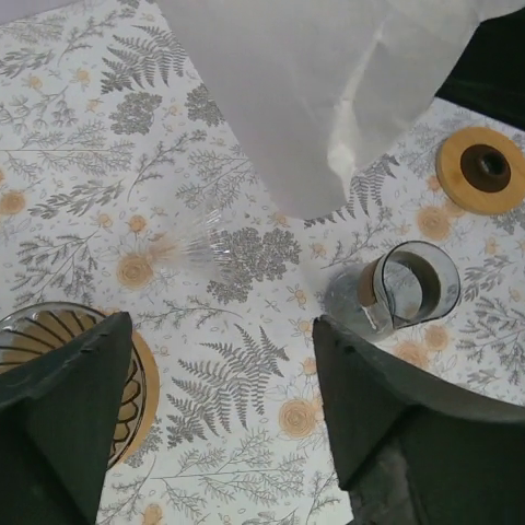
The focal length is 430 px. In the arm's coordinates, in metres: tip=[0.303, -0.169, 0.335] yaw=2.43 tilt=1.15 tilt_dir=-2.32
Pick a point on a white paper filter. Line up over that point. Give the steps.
White paper filter: pixel (317, 82)
Where the gripper would land: (196, 368)
Gap right in the picture ≈ 0.019 m
Gap up in the picture ≈ 0.051 m
Picture right, in the arm's axes = (cos(yaw), sin(yaw)) = (cos(2.43), sin(2.43)) = (-0.757, 0.653)
Picture up, in the arm's axes = (-sin(yaw), cos(yaw)) = (-0.653, -0.757)
Move = gap right × picture right + gap up × picture up = 0.019 × (-0.757, 0.653) + 0.051 × (-0.653, -0.757) = (-0.048, -0.026) m
Goal = tip + move = (0.303, -0.169) + (-0.048, -0.026) = (0.255, -0.195) m
Distance to move = √((-0.048)² + (-0.026)²) = 0.055 m
Lined up to begin with (within 0.02 m)? 0.055 ≥ 0.02, so no
